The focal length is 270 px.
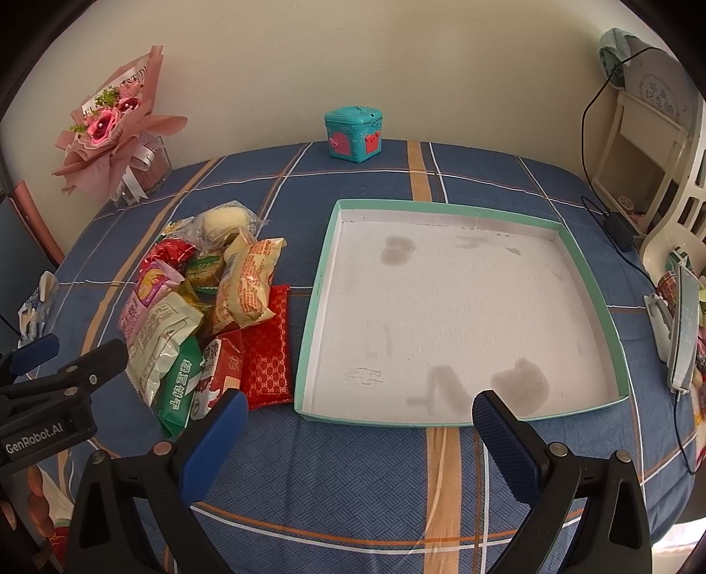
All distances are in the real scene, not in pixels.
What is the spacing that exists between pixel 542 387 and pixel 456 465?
0.330ft

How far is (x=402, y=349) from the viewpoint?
0.215 m

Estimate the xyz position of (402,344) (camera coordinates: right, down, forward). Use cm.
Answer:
(3.6, 2.6, 21.8)

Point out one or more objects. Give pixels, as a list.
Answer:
- phone (685, 327)

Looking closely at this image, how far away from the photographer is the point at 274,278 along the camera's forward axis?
26.6cm

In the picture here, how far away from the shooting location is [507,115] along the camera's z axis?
387 mm

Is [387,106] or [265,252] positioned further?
[387,106]

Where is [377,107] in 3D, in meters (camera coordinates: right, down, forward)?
(0.038, -0.408, 0.428)

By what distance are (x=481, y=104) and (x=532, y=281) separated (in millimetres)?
412

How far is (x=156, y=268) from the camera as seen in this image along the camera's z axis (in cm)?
22.9

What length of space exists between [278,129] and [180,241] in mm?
382

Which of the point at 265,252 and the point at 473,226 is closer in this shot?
the point at 265,252

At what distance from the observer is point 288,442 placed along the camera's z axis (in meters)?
0.177

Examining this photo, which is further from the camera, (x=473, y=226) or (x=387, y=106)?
(x=387, y=106)

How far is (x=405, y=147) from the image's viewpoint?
1.428 feet

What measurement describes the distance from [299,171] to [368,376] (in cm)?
34.9

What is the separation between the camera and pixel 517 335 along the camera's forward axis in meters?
0.215

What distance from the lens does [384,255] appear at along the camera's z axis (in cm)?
27.3
